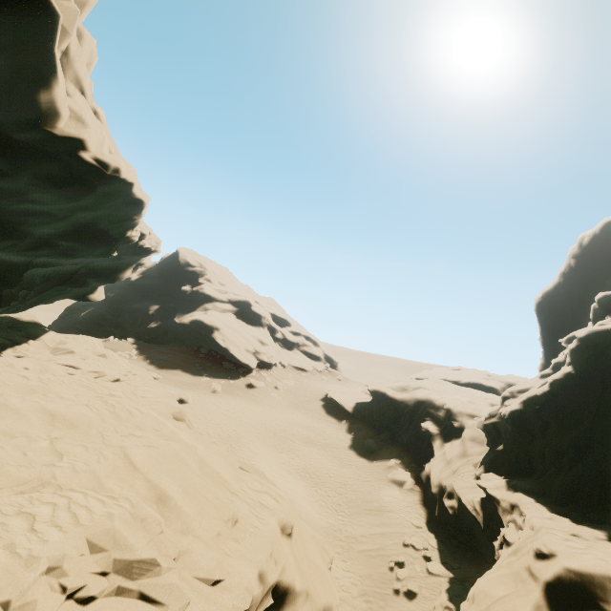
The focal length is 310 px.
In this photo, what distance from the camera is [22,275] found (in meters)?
13.2

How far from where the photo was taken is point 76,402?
7.62 metres

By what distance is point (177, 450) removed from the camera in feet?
23.7

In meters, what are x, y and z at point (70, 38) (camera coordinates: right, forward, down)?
(-4.20, 5.45, -4.76)

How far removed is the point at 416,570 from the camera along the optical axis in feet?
53.0

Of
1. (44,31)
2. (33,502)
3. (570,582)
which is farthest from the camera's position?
(570,582)

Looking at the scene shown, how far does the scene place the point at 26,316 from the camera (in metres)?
22.9

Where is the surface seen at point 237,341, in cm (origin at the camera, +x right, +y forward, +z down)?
(-1054, 4716, 553)

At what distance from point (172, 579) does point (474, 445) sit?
23.3m

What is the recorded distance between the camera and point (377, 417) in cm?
3512

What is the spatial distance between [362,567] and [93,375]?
1774 centimetres

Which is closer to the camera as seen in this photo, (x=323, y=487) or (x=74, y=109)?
(x=74, y=109)

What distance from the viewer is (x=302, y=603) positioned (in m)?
6.63

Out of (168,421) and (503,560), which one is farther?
(503,560)

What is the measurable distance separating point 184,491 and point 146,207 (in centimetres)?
991

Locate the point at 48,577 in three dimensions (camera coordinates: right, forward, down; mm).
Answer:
(-3270, 3883, 3452)

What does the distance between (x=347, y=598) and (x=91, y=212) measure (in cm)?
2000

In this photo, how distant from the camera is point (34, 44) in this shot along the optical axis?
4.42 meters

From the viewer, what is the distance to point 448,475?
68.6ft

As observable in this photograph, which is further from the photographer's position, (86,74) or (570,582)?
(570,582)

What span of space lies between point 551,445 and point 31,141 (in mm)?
20589

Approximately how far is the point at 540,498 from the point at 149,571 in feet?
49.3

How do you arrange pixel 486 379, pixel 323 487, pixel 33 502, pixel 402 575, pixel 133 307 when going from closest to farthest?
pixel 33 502 < pixel 402 575 < pixel 323 487 < pixel 486 379 < pixel 133 307
